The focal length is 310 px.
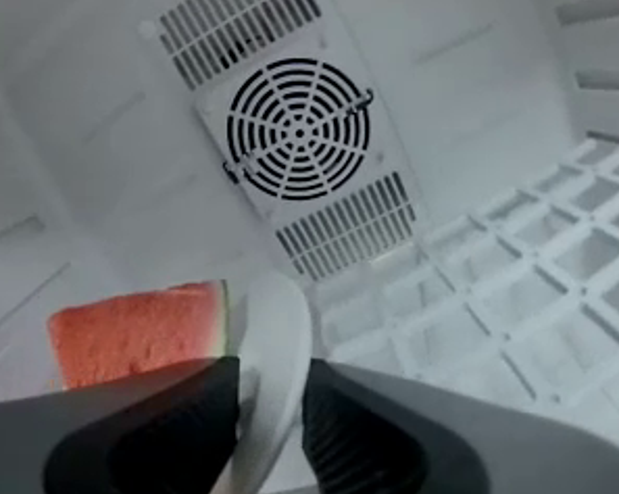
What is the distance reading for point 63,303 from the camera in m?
0.16

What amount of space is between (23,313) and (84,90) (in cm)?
13.9

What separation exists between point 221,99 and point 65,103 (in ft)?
0.34

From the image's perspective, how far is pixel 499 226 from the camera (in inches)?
6.58

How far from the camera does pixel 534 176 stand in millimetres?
180

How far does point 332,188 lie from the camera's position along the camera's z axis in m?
0.19

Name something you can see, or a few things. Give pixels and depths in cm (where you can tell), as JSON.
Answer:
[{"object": "wire shelf", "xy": [605, 284]}, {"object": "fan vent", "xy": [301, 134], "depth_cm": 16.6}, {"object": "red watermelon slice", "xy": [140, 332]}]

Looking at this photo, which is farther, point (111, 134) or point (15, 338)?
point (111, 134)

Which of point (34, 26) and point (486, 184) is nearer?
point (34, 26)

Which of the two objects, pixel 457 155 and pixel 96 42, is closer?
pixel 96 42

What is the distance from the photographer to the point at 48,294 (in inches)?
6.13

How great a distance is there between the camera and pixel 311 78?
15.4cm

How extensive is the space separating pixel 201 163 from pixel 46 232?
0.12m

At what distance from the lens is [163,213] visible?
192mm

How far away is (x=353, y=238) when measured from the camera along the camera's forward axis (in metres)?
0.21

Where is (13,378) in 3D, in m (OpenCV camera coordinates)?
(-0.147, 0.073, 0.116)

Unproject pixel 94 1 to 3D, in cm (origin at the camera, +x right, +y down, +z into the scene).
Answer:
(-12.3, -14.2, 12.5)
